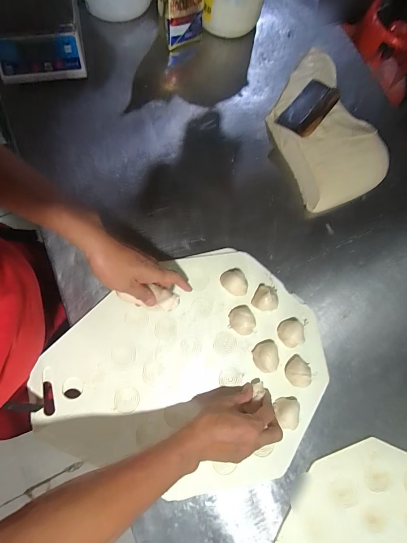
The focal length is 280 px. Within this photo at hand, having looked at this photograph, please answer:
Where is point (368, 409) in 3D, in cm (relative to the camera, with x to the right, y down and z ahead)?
(30.8, 25.7, 54.1)

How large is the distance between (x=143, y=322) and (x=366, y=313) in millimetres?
436

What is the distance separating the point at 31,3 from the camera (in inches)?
27.01

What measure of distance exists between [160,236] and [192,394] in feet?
1.004

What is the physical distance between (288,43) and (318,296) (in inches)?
25.35

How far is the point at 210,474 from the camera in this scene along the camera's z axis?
19.36 inches

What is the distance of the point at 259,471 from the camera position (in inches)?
19.63

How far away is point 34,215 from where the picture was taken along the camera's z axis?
0.339 m

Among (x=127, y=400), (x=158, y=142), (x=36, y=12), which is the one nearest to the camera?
(x=127, y=400)

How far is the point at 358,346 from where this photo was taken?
0.558 metres

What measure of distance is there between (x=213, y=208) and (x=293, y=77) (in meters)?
0.365

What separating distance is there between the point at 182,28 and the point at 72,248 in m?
0.559

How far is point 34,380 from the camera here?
488mm

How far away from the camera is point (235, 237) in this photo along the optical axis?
0.590 metres

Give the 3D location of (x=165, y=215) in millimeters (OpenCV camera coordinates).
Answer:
(-81, -119, 586)

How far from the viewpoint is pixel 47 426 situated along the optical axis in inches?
18.80

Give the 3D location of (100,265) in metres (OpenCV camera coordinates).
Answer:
(-0.140, -0.009, 0.374)

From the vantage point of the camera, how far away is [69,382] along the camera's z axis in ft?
1.614

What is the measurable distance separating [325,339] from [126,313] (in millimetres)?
384

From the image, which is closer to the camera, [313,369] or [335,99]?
[313,369]

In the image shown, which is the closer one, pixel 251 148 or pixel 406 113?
pixel 251 148

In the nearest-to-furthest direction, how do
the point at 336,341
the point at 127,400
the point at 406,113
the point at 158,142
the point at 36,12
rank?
the point at 127,400 → the point at 336,341 → the point at 158,142 → the point at 36,12 → the point at 406,113

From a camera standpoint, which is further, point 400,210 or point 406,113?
point 406,113
